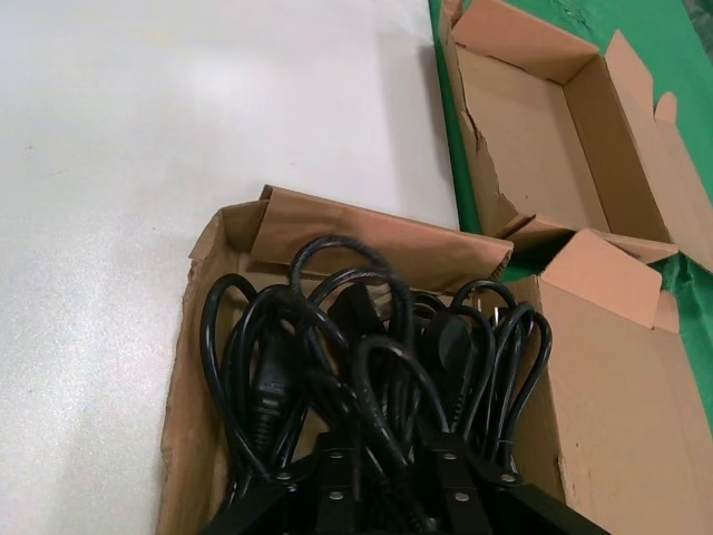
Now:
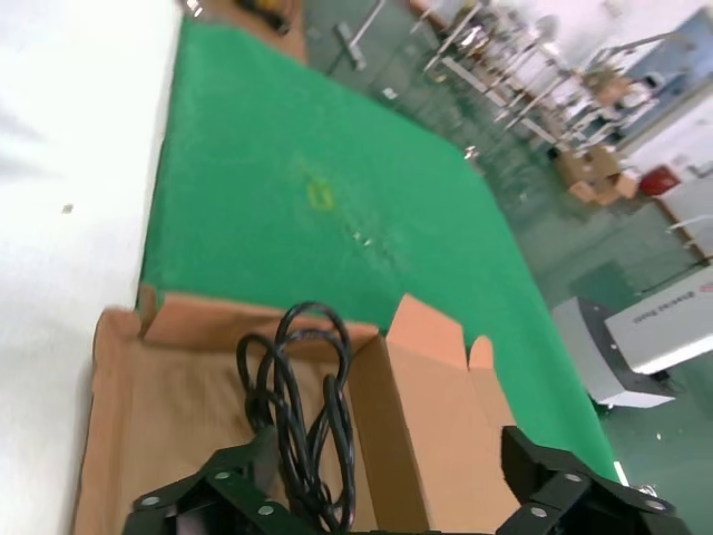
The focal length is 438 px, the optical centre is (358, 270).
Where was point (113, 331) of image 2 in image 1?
[444, 16]
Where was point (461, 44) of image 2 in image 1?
out of view
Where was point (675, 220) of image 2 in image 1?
out of view
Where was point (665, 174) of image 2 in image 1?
out of view
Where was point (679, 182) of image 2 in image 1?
out of view
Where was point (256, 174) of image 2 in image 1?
out of view
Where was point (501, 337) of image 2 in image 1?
[683, 107]
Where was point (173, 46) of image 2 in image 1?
out of view
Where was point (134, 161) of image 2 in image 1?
out of view
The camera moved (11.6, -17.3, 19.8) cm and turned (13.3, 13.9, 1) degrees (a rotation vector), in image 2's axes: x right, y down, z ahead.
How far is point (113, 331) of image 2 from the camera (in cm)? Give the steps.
Match in image 1: (444, 16)
Lens distortion: small
With the camera's turn undone = (444, 16) rotated by (-13.3, -13.9, -1) degrees = (330, 140)
Disparity in x = 330 - 113 = 217 px
Pixels from centre = 330 - 358 = -28 px
Depth = (focal length * move right - pixels from centre * move ahead) / disparity = (438 * 11.6 - (-28) * 19.8) / 217 = (5080.8 - (-554.4)) / 217 = 5635.2 / 217 = 26.0 cm
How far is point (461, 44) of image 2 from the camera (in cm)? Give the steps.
Match in image 1: out of view, so can't triangulate
Depth: about 441.9 cm
